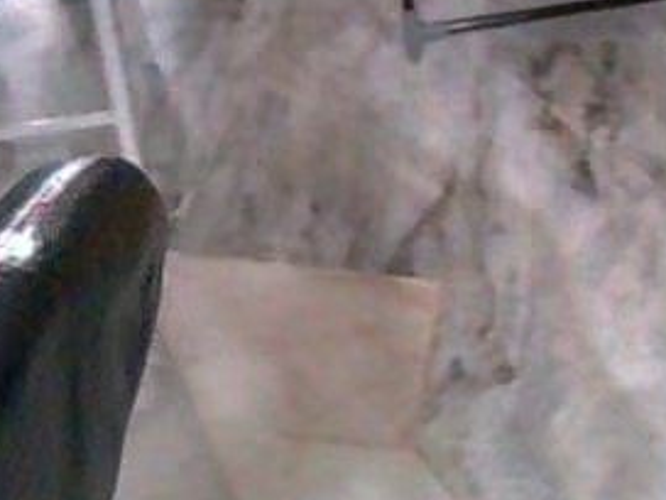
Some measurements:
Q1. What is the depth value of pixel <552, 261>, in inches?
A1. 42.1 in

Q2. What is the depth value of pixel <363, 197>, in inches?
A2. 45.6 in

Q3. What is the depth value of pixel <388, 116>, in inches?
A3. 49.4 in

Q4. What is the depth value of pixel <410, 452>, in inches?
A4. 36.8 in

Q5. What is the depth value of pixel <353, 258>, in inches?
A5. 43.2 in

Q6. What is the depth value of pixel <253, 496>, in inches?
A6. 36.3 in

